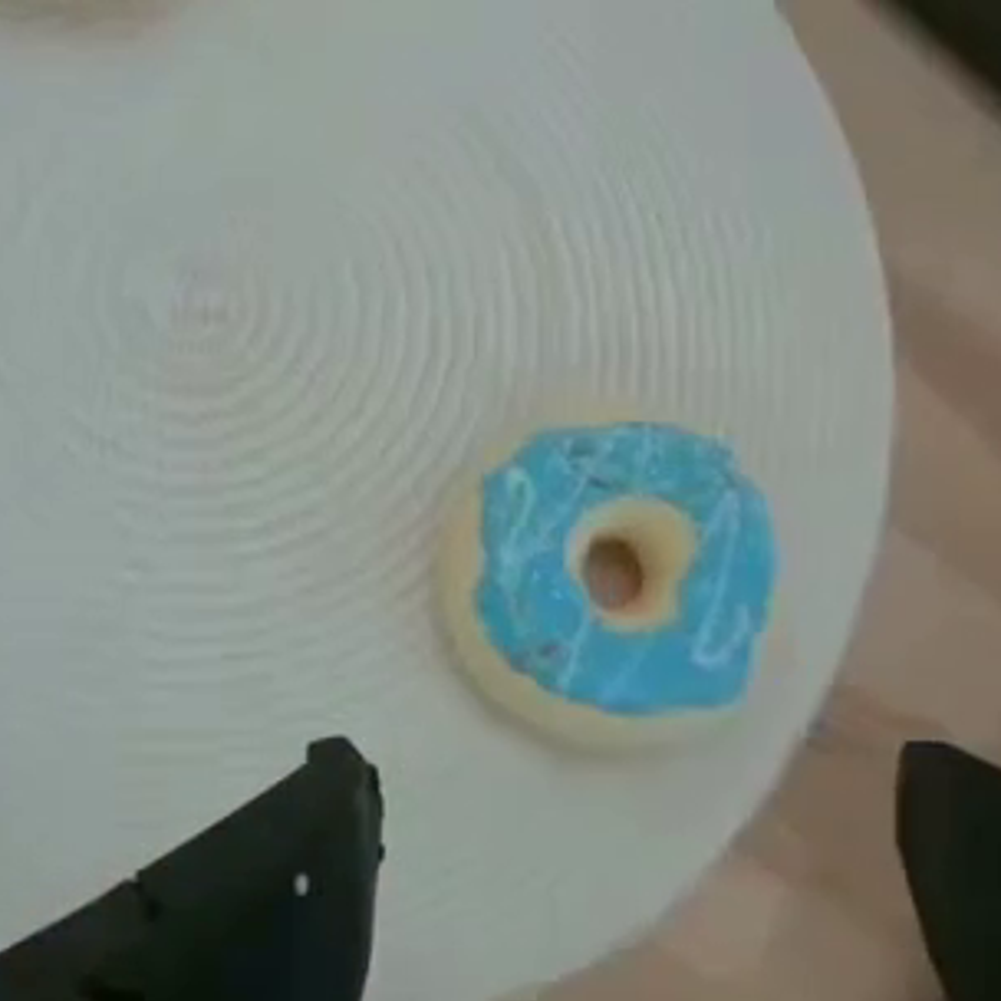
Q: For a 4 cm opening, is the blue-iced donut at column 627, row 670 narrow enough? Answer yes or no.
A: no
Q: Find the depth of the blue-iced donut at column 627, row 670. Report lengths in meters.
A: approx. 0.246 m
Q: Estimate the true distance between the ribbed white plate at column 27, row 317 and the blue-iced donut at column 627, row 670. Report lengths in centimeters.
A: approx. 16.1 cm
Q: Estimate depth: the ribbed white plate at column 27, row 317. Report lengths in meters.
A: approx. 0.248 m
